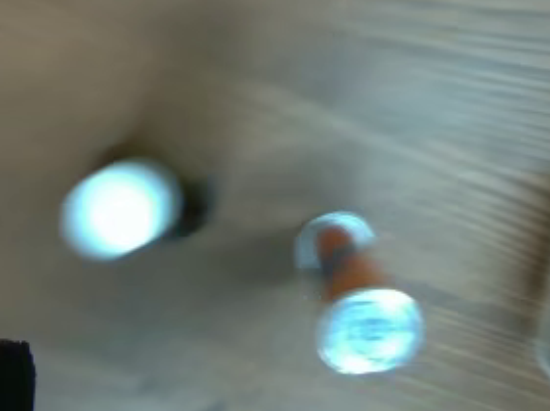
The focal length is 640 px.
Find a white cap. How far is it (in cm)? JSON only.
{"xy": [122, 208], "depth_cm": 21.2}
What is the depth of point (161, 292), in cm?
32.6
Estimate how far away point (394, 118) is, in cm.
33.1
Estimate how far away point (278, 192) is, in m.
0.328
